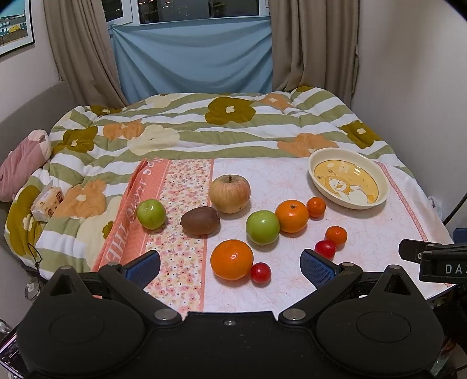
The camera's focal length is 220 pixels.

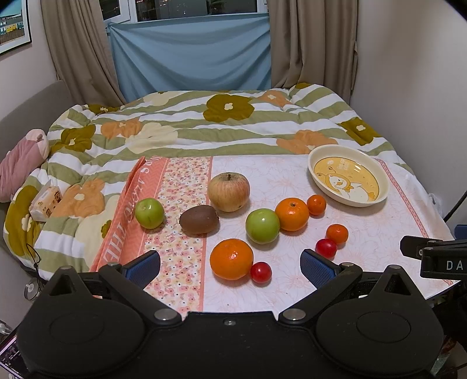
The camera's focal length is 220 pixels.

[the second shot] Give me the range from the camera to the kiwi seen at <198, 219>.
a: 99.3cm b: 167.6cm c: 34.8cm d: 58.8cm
c
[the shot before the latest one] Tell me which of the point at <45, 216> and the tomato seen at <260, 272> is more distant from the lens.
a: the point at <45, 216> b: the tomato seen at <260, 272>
a
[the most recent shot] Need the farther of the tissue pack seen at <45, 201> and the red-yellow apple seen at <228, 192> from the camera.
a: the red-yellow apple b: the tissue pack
b
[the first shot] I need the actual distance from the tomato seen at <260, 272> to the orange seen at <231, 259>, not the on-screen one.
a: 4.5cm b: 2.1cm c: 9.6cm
a
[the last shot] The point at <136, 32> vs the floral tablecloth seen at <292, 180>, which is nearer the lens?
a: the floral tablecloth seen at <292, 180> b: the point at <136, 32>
a
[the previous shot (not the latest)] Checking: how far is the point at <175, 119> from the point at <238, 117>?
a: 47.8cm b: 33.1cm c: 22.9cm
b
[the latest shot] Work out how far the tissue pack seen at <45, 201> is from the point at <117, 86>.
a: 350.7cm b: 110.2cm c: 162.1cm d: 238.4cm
b
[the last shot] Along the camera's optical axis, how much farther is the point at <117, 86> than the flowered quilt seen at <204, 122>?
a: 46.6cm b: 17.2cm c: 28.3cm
c
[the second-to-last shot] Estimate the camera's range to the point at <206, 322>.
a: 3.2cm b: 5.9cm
b
